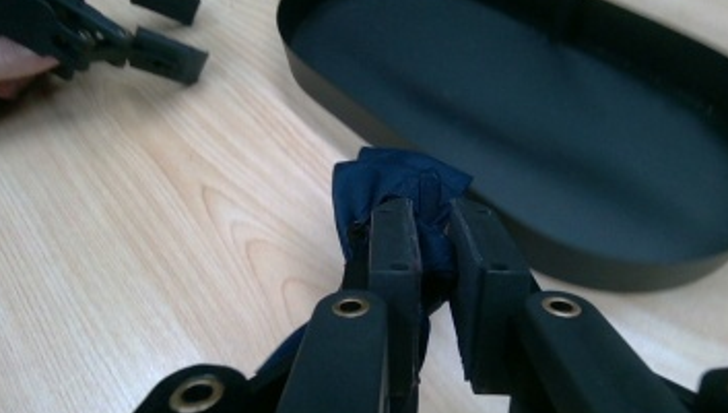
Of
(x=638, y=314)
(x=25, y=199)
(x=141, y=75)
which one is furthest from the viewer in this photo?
(x=141, y=75)

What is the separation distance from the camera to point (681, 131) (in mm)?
227

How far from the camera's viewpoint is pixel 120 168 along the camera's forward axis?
0.843 feet

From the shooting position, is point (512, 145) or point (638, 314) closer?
point (638, 314)

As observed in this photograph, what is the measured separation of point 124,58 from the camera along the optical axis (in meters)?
0.258

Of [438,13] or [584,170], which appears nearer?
[584,170]

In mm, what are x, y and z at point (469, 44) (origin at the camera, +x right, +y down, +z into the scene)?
(68, -104, 287)

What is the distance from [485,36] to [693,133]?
0.135 metres

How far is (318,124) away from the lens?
0.262m

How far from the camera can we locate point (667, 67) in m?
0.239

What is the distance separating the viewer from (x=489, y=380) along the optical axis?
0.079m

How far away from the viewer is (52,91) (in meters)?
0.301

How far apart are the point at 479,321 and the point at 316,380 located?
3.3cm

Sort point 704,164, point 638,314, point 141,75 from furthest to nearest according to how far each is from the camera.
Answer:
point 141,75
point 704,164
point 638,314

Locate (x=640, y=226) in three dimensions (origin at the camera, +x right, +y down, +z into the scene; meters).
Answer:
(0.128, 0.009, 0.198)

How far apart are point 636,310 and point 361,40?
22.7cm

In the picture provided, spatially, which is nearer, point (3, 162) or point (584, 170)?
point (584, 170)

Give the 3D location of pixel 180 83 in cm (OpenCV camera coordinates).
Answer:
(-11.6, -7.8, 29.4)

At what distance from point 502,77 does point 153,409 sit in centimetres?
25.8

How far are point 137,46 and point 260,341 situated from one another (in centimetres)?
18.1

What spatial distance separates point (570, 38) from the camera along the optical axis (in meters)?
0.274

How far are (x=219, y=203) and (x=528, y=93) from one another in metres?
0.182

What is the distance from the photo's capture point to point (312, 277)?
0.673 ft
